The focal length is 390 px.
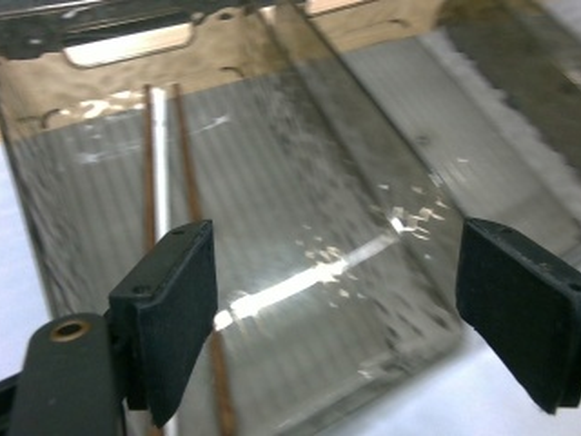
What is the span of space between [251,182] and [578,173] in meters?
0.26

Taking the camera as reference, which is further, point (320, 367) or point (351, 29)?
point (351, 29)

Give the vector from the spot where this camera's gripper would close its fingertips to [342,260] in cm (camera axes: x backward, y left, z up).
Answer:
(-14.6, -1.9, -2.2)

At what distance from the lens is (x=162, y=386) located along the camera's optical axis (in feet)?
0.23

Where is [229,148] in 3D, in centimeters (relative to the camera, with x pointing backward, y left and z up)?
(-28.5, 4.3, 5.0)

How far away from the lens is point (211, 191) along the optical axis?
0.27 metres

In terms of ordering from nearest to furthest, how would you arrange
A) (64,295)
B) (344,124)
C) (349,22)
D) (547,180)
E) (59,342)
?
(59,342) < (64,295) < (344,124) < (547,180) < (349,22)

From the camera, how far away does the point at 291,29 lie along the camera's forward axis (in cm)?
26.8

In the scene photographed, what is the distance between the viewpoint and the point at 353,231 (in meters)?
0.23

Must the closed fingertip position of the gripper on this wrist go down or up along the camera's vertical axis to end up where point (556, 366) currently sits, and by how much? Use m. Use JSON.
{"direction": "down", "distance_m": 0.020}

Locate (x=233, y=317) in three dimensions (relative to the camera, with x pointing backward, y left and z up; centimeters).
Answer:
(-23.4, 3.4, -5.8)

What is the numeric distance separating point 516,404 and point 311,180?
0.19 m

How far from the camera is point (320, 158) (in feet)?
0.80

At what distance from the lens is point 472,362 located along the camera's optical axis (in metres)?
0.24

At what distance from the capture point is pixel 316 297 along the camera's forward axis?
0.805 ft

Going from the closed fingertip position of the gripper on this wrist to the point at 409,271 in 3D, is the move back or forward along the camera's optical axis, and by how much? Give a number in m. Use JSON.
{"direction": "forward", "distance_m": 0.084}

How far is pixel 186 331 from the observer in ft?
0.27

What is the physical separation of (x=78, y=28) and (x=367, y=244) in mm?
215

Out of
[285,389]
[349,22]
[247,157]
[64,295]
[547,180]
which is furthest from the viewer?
[349,22]

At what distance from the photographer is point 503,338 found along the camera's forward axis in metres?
0.08

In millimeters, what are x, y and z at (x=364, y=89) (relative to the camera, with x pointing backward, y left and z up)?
(-230, -44, 76)

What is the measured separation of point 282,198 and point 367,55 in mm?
170

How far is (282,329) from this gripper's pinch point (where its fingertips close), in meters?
0.14

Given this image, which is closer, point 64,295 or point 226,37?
point 64,295

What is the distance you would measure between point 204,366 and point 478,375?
167 mm

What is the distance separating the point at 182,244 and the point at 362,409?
0.371 feet

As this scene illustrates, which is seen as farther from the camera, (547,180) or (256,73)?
(547,180)
